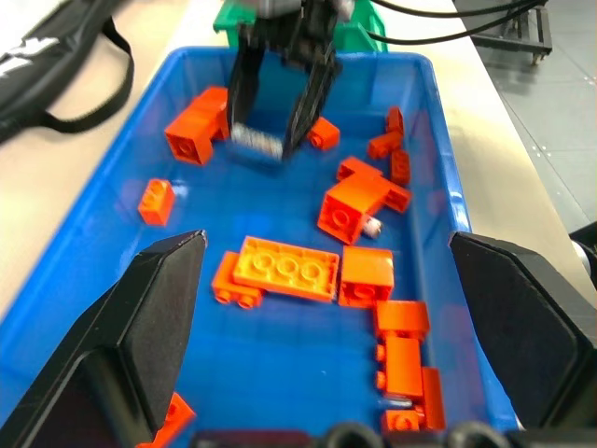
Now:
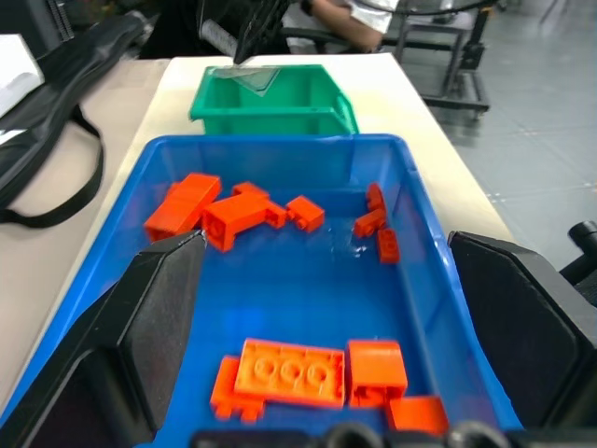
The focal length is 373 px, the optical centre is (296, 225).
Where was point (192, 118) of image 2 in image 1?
[216, 29]
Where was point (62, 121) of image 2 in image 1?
[93, 33]
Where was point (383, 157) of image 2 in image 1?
[407, 78]
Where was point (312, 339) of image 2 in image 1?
[312, 245]
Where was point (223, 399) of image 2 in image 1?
[223, 286]
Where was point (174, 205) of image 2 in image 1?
[193, 114]
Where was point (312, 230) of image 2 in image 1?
[327, 148]
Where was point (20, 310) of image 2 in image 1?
[54, 201]
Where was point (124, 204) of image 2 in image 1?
[144, 107]
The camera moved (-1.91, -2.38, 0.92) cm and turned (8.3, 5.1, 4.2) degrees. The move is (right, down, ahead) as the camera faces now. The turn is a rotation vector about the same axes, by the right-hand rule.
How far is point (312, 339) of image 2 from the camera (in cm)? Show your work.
In image 1: (312, 245)
Lens distortion: small
Corrected for the turn = (312, 245) rotated by (-8.3, -5.1, -4.2) degrees = (282, 300)
Parallax in y = 300 - 339 = -39 px
Pixels from centre = 300 - 225 = 75 px
Depth = (focal length · move down - pixels from centre · move ahead) / parallax = (373 · (-2.38) - 75 · 0.92) / (-39) = (-887.74 - 69) / (-39) = -956.74 / (-39) = 24.5 cm
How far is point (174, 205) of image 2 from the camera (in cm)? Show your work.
In image 1: (193, 114)
Lens distortion: small
Corrected for the turn = (193, 114) rotated by (-8.3, -5.1, -4.2) degrees = (154, 177)
Parallax in y = 177 - 205 = -28 px
Pixels from centre = 177 - 225 = -48 px
Depth = (focal length · move down - pixels from centre · move ahead) / parallax = (373 · (-2.38) - (-48) · 0.92) / (-28) = (-887.74 - (-44.16)) / (-28) = -843.58 / (-28) = 30.1 cm
